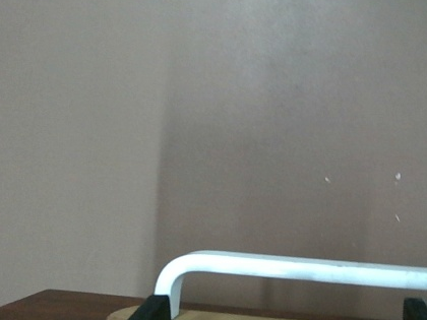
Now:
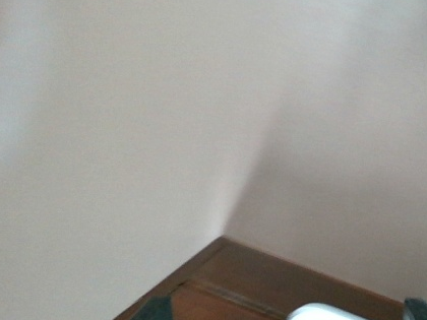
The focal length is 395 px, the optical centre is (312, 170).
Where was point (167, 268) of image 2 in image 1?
out of view
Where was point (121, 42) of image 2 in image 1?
out of view
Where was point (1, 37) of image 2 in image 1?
out of view
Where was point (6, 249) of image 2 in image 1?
out of view
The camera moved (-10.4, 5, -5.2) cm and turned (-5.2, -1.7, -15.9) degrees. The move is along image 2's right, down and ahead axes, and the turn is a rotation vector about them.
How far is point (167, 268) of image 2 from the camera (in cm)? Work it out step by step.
Same point in image 1: out of view, so can't triangulate
Depth by eye ≈ 40.8 cm
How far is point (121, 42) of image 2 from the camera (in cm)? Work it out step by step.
Same point in image 1: out of view, so can't triangulate
Depth by eye ≈ 38.9 cm
